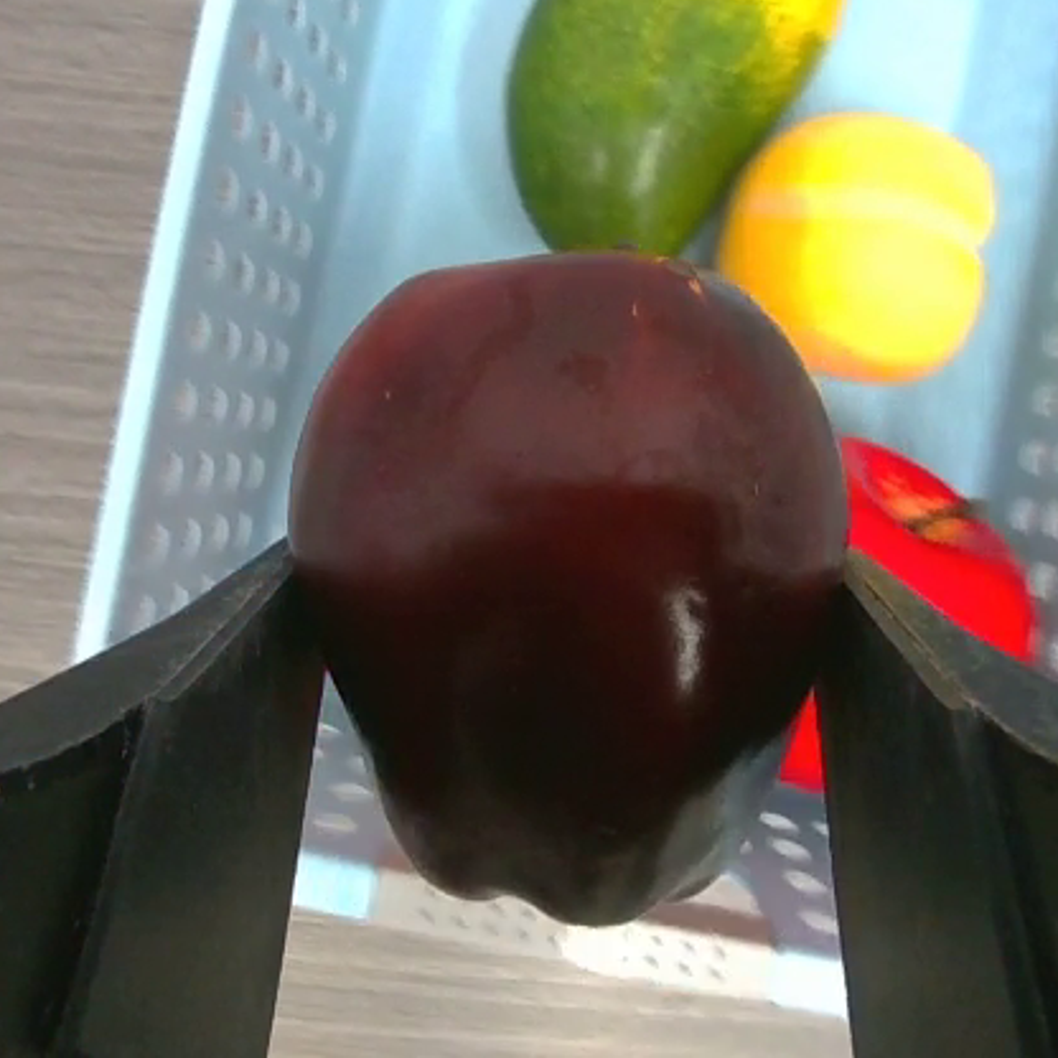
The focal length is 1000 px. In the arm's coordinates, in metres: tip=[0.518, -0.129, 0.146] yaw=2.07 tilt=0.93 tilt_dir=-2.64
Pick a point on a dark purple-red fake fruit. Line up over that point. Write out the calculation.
Dark purple-red fake fruit: pixel (568, 504)
Where the gripper would land: (563, 565)
Error right in the image ≈ 0.001 m
Error up in the image ≈ 0.010 m
Image right, in the arm's axes = (cos(yaw), sin(yaw)) = (cos(2.07), sin(2.07)) = (-0.479, 0.878)
Image up, in the arm's axes = (-sin(yaw), cos(yaw)) = (-0.878, -0.479)
Move = error right · image right + error up · image up = 0.001 · (-0.479, 0.878) + 0.010 · (-0.878, -0.479) = (-0.009, -0.004) m
Goal = tip + move = (0.518, -0.129) + (-0.009, -0.004) = (0.509, -0.133) m
Length of the move = √((-0.009)² + (-0.004)²) = 0.010 m
Lined up already (within 0.02 m)? 0.010 < 0.02, so yes
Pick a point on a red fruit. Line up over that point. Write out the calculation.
Red fruit: pixel (914, 525)
Where the gripper would land: (563, 565)
Error right in the image ≈ 0.074 m
Error up in the image ≈ 0.005 m
Image right, in the arm's axes = (cos(yaw), sin(yaw)) = (cos(2.07), sin(2.07)) = (-0.479, 0.878)
Image up, in the arm's axes = (-sin(yaw), cos(yaw)) = (-0.878, -0.479)
Move = error right · image right + error up · image up = 0.074 · (-0.479, 0.878) + 0.005 · (-0.878, -0.479) = (-0.040, 0.063) m
Goal = tip + move = (0.518, -0.129) + (-0.040, 0.063) = (0.478, -0.066) m
Length of the move = √((-0.040)² + 0.063²) = 0.075 m
Lined up already (within 0.02 m)? 0.075 ≥ 0.02, so no
